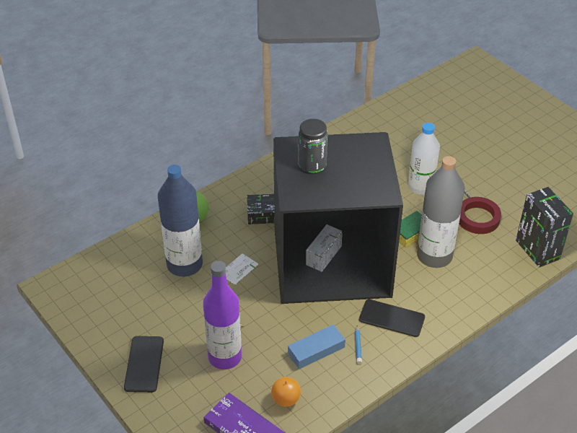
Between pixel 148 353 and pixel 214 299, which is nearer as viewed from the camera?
pixel 214 299

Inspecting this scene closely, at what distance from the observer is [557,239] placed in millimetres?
2379

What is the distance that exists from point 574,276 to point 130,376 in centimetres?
178.0

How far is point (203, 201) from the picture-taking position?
8.187 feet

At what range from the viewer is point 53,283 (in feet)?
7.862

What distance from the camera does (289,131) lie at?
3913 millimetres

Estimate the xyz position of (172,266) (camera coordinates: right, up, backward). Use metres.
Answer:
(-0.278, -0.120, -2.397)

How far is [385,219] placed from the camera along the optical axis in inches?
93.15

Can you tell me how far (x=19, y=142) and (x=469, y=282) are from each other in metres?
2.022

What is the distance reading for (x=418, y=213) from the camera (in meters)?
2.511

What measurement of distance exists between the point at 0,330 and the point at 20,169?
76.5 cm

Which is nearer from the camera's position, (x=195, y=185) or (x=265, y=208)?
(x=265, y=208)

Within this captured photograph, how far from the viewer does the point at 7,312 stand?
10.779 ft

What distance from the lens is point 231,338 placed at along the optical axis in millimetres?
2152

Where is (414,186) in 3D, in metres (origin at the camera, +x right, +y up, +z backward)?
(0.325, 0.077, -2.597)

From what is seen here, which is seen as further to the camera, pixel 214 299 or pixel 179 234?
pixel 179 234

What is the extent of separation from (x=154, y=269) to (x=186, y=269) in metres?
0.087

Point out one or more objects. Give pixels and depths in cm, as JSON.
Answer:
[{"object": "phone", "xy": [391, 317], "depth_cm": 231.2}]
